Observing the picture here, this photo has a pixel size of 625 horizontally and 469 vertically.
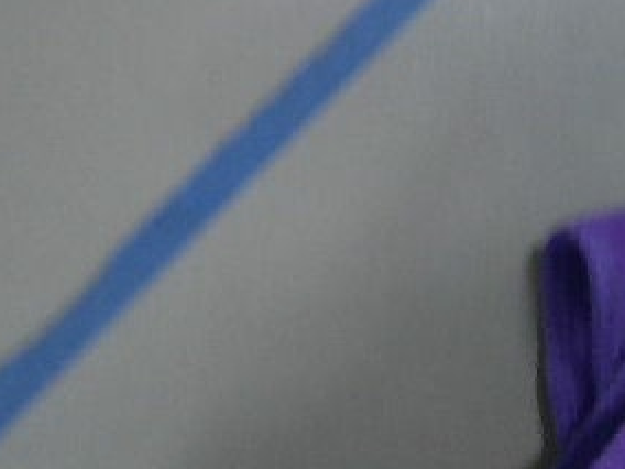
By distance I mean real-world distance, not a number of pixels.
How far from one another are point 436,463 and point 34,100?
0.117m

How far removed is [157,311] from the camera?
217mm

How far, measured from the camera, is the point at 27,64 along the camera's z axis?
0.218 metres

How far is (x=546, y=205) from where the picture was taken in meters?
0.240

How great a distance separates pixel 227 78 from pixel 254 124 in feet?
0.038

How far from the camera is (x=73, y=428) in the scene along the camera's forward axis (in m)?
0.211

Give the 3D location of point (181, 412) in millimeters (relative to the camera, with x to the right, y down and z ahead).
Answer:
(-27, 38, 216)

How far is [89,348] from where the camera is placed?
0.213 metres

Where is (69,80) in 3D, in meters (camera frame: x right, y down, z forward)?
(-0.051, -0.032, 0.219)

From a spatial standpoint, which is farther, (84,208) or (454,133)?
(454,133)

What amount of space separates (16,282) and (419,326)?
0.087 metres

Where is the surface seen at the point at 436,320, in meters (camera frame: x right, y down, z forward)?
(0.028, 0.020, 0.230)

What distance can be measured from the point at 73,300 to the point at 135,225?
0.066 feet

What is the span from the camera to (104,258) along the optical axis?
21.6cm

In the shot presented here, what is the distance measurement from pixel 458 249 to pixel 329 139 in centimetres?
3.9

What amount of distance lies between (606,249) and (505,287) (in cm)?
2.7

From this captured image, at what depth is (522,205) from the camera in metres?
0.238

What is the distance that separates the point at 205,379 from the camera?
21.7 centimetres

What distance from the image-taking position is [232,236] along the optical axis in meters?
0.223
